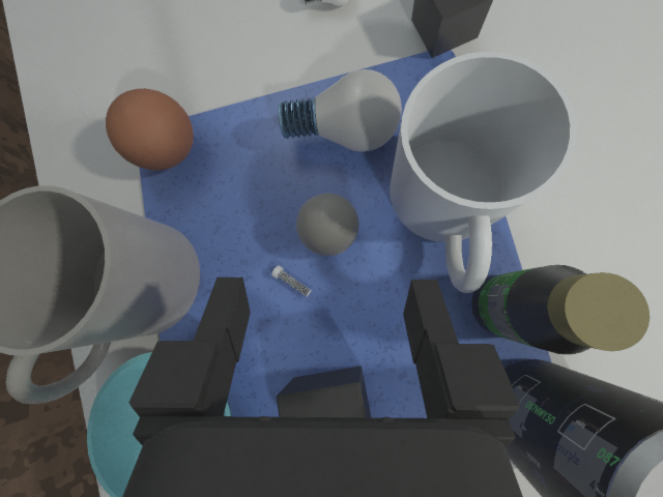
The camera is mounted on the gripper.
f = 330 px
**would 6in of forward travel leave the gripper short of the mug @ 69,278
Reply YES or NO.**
NO.

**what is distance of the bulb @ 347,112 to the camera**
8.3in.

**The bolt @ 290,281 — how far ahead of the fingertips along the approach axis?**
2.6in.

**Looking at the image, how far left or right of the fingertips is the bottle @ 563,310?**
Right: 3.7in.

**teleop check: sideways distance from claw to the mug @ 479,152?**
Right: 4.3in.

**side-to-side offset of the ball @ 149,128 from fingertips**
Left: 4.7in.

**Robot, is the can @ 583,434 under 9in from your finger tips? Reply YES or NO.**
YES.

